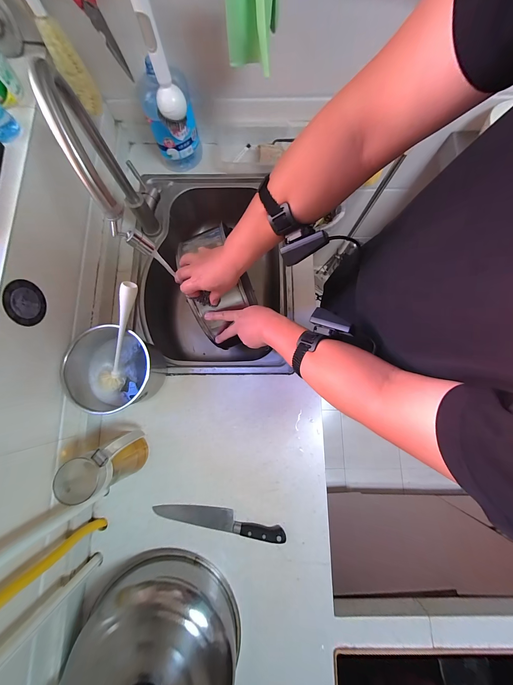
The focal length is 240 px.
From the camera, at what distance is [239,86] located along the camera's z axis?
1.992ft

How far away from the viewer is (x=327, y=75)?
58.3 cm

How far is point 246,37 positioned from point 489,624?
1.23 metres

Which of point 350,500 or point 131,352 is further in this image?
point 350,500

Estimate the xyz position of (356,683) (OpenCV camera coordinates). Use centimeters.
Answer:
(22.3, 76.4, 53.4)

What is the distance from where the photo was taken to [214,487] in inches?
21.75

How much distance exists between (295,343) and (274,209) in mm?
194

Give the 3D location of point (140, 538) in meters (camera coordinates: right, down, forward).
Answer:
(-0.254, 0.427, 0.520)

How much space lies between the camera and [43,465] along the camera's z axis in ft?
1.49

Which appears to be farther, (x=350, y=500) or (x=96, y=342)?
(x=350, y=500)

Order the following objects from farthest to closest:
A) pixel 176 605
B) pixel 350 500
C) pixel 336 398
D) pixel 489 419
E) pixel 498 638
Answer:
pixel 350 500 → pixel 498 638 → pixel 176 605 → pixel 336 398 → pixel 489 419

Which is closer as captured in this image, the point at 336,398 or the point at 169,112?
the point at 336,398

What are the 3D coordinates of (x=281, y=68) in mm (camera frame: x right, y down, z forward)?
(58, -649, 566)

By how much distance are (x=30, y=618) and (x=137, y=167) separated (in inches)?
41.24

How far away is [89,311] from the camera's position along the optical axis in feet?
1.90

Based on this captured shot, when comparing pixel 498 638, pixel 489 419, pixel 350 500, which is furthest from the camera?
pixel 350 500

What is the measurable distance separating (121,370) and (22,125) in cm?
47.9

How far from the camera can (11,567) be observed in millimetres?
378

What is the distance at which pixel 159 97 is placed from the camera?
486 millimetres

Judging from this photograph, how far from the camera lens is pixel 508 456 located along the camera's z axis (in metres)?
0.17

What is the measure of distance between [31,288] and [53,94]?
11.24 inches

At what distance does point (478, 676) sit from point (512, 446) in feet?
2.29

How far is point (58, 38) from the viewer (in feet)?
1.38
